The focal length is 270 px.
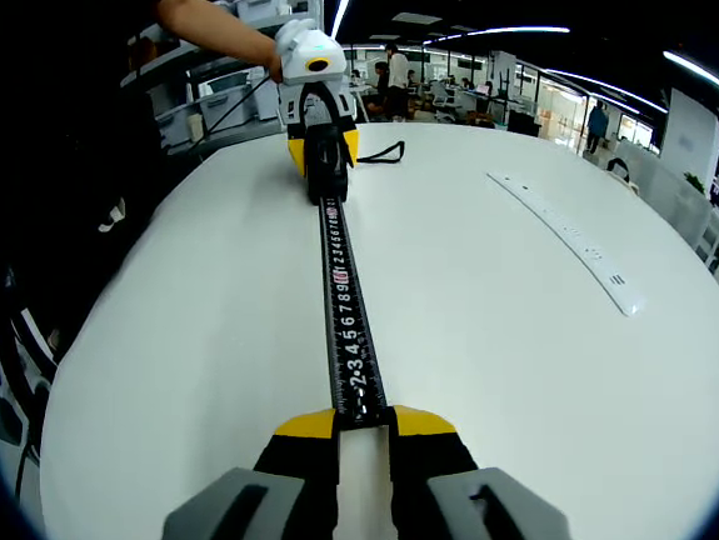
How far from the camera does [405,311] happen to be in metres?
0.172

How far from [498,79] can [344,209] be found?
18.801 feet

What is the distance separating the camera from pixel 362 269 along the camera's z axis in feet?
0.678

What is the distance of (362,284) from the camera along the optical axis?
0.194m

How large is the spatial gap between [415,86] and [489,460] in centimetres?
590.2

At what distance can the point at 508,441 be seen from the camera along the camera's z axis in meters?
0.101

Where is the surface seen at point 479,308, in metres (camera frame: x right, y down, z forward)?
(0.084, 0.026, 0.171)

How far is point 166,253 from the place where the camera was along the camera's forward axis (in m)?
0.245

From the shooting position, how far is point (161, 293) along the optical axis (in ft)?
0.645

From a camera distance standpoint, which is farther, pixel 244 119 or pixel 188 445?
pixel 244 119

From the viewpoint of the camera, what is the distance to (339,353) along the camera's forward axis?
138mm

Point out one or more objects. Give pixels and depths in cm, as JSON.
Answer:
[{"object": "case", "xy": [323, 150], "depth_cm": 26.1}, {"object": "white power strip", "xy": [565, 240], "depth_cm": 23.0}]

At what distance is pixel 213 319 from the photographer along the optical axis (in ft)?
0.567

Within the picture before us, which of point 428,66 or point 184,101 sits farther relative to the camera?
point 428,66

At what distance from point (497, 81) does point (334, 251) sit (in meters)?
5.800

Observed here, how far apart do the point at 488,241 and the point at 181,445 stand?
0.289 m

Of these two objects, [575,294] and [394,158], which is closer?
[575,294]

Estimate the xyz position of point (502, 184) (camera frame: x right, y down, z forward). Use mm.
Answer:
(210, -130, 338)
